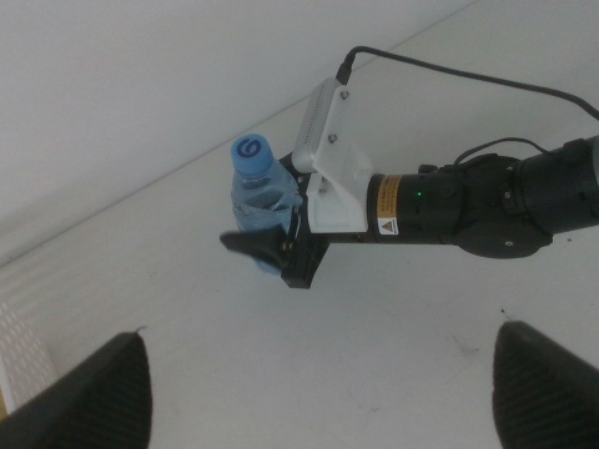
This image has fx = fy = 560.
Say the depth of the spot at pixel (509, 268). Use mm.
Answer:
538 millimetres
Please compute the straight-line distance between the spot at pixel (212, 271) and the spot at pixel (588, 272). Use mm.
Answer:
364 millimetres
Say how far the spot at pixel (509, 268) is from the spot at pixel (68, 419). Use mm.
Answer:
510 millimetres
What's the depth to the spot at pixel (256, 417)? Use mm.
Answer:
492 millimetres
